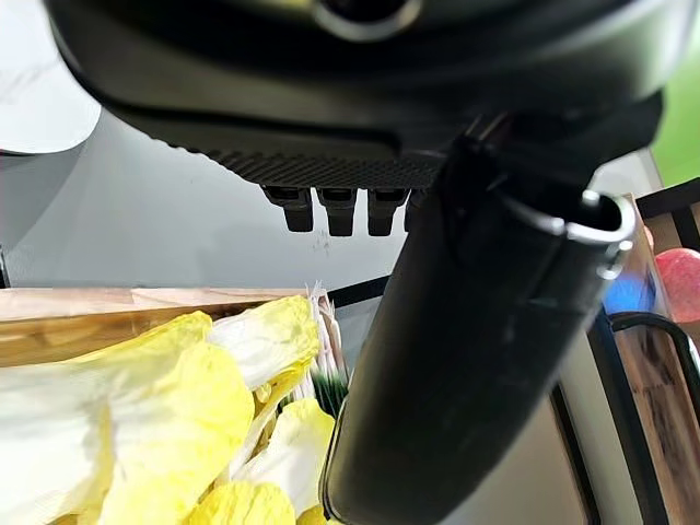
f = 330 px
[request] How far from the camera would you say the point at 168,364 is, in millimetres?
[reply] 198mm
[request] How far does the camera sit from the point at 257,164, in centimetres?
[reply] 7.6cm
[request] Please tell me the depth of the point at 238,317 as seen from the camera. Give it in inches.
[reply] 13.1in
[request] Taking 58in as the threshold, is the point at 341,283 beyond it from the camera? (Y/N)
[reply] N
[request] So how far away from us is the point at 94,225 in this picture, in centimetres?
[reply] 76.0cm
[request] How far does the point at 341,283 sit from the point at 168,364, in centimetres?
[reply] 57.5cm
